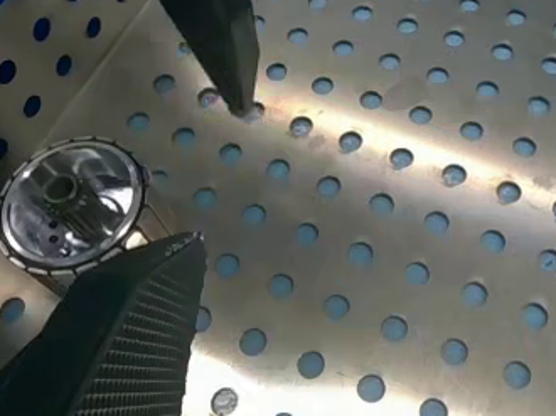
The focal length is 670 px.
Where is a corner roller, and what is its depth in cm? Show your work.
Location: (69, 206)
Endpoints: (1, 249), (148, 170)
Apparent size = √((148 - 1)² + (249 - 170)²) = 167 px
True size ≈ 3.9 cm
Distance from the camera = focal length · true size / apparent size = 670 · 3.9 / 167 = 15.6 cm
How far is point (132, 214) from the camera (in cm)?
16.5
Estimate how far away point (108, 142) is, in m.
0.175
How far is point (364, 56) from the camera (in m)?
0.219
